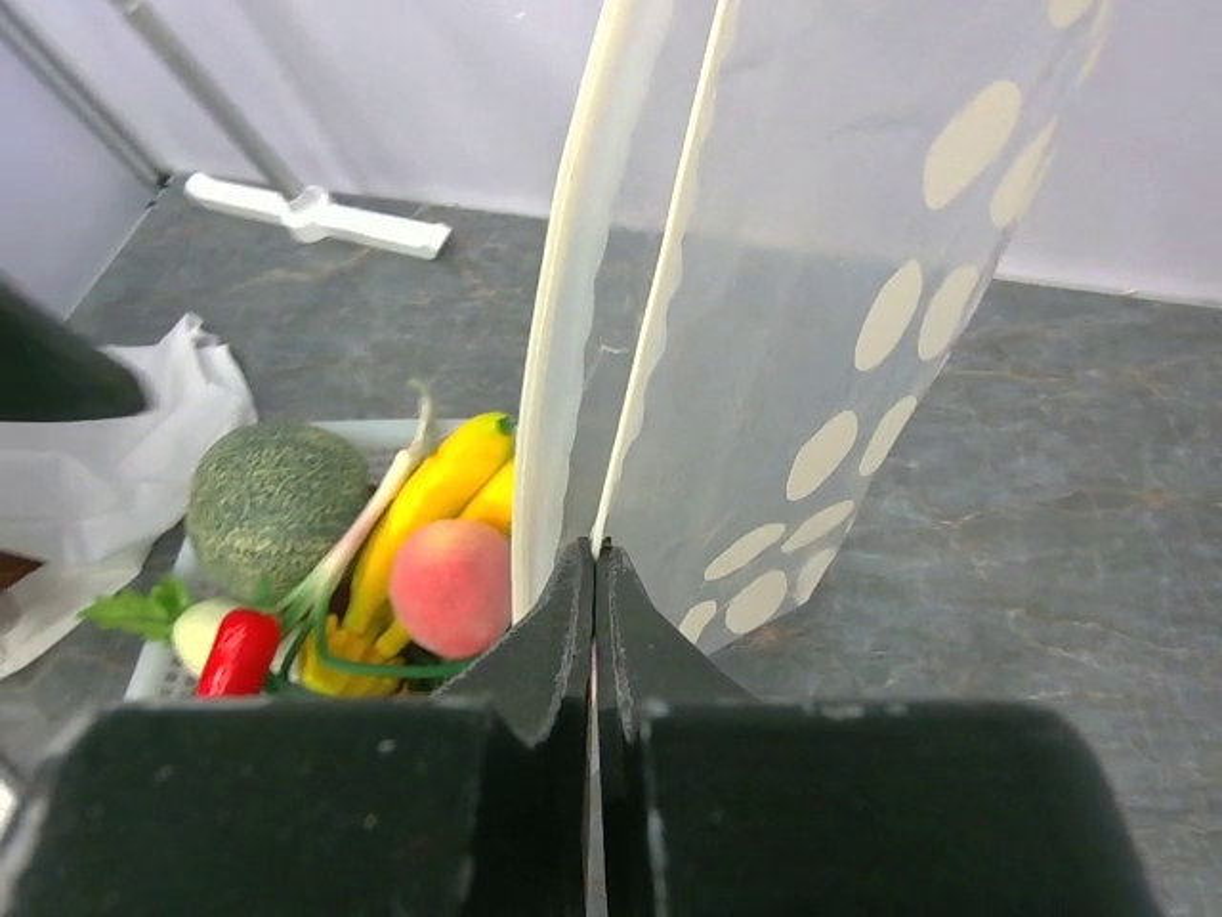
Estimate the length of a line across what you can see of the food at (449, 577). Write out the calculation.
Physical size ≈ 7.6 cm
Edge pixels: (449, 520), (449, 658)
Size in pixels = 658 - 520 = 138 px
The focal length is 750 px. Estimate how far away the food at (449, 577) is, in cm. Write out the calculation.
Depth = focal length · physical size / size in pixels = 750 · 7.6 / 138 = 41.3 cm
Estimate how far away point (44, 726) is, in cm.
60.0
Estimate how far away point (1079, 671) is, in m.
0.456
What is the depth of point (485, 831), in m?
0.035
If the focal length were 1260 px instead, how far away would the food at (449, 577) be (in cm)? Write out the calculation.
Depth = focal length · physical size / size in pixels = 1260 · 7.6 / 138 = 69.4 cm
